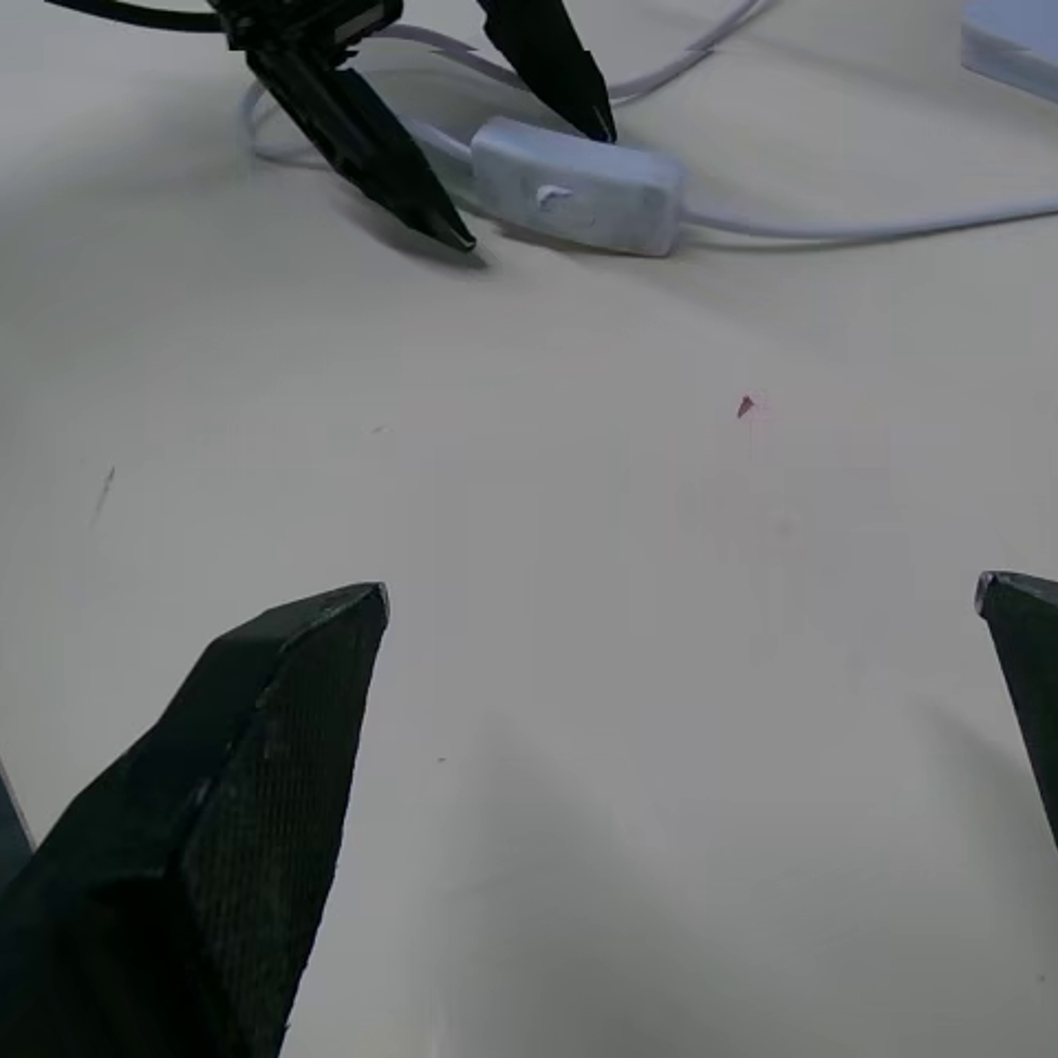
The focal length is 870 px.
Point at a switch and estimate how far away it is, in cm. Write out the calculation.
Pixel: (578, 188)
Opposite edges: (473, 165), (680, 212)
Apparent span = √((680 − 473)² + (212 − 165)²) = 212 px
Physical span ≈ 6.3 cm
Distance from the camera = focal length × physical span / apparent span = 870 × 6.3 / 212 = 25.9 cm
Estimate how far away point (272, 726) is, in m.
0.07
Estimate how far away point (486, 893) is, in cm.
14.0
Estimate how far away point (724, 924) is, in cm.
13.8
